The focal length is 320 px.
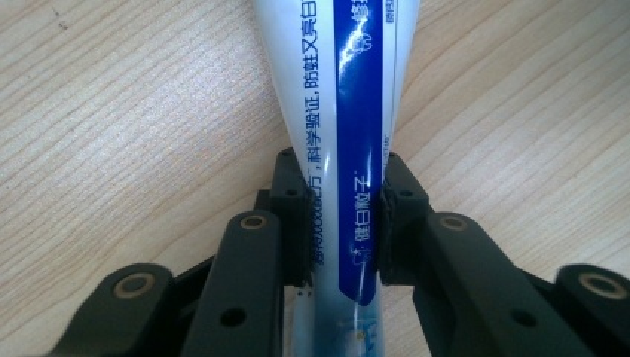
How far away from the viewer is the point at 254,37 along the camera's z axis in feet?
0.367

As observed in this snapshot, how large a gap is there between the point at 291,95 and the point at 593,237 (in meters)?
0.154

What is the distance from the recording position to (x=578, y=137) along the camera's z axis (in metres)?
0.134

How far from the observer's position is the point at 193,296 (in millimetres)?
69

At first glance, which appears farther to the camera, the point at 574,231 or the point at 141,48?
the point at 574,231

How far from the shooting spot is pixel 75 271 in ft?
0.383

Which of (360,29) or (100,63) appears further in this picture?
(100,63)

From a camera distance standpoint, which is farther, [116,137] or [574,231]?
[574,231]

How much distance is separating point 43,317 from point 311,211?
11.4 centimetres

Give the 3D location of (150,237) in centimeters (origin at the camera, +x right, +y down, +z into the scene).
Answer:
(-6.0, 2.2, 11.8)

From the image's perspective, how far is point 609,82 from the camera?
0.132 meters

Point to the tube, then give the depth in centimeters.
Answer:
[338,112], 7.6 centimeters

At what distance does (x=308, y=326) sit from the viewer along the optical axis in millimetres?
91

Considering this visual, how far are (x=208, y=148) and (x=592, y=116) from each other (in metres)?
0.156

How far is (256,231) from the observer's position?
0.232 feet

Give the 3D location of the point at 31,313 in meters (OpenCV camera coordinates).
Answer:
(-0.103, 0.050, 0.117)

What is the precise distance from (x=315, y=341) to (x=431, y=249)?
4.3 cm

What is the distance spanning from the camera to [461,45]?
4.79 inches
